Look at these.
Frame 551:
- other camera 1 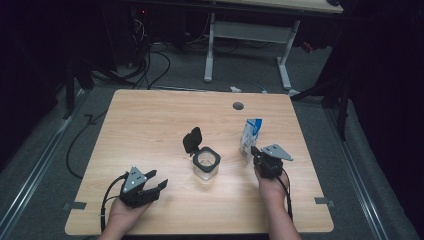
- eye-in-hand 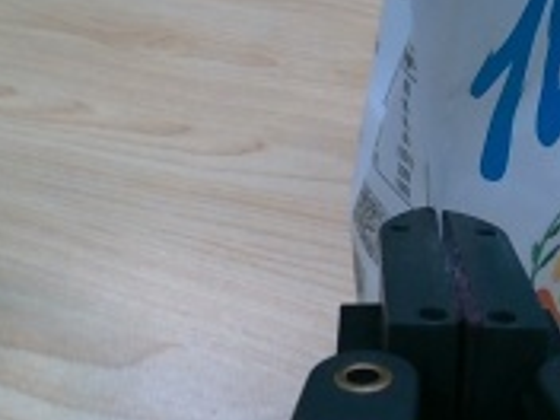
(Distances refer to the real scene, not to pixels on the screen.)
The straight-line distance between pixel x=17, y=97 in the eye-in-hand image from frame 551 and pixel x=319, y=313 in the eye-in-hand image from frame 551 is 17.8 cm.
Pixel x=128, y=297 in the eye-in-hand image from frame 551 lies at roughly 22.1 cm from the camera.
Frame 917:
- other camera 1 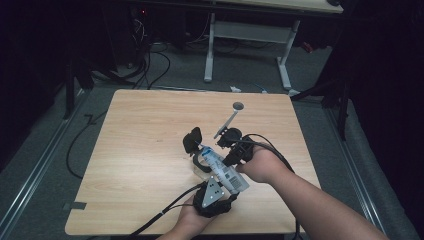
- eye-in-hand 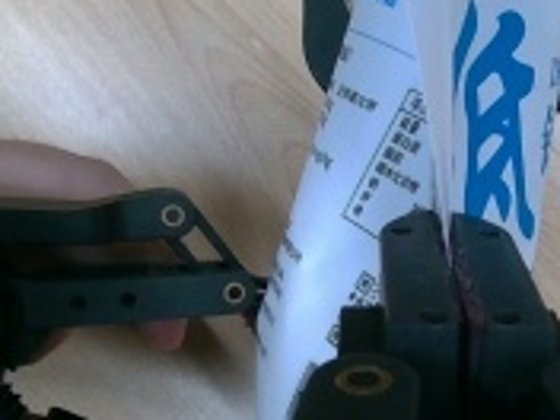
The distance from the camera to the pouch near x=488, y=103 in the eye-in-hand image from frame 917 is 12.2 cm.
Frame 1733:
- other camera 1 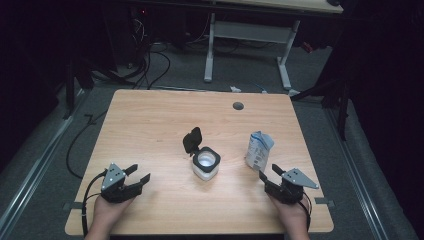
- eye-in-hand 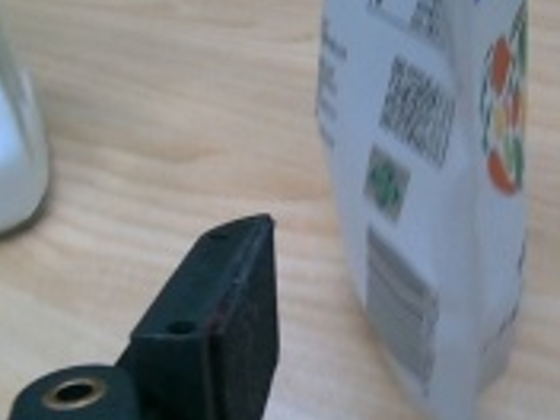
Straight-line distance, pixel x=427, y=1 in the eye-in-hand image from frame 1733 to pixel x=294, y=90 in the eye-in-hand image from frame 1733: 19.4 cm.
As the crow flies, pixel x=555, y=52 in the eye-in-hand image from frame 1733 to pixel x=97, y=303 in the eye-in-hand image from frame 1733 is 22.2 cm.
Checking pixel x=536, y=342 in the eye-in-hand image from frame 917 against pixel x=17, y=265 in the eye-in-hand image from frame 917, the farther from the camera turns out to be pixel x=17, y=265 in the eye-in-hand image from frame 917.
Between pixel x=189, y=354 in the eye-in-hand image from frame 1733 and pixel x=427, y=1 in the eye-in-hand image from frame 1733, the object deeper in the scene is pixel x=427, y=1 in the eye-in-hand image from frame 1733.
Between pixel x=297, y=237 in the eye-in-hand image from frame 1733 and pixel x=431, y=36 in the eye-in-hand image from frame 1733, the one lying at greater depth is pixel x=297, y=237 in the eye-in-hand image from frame 1733.
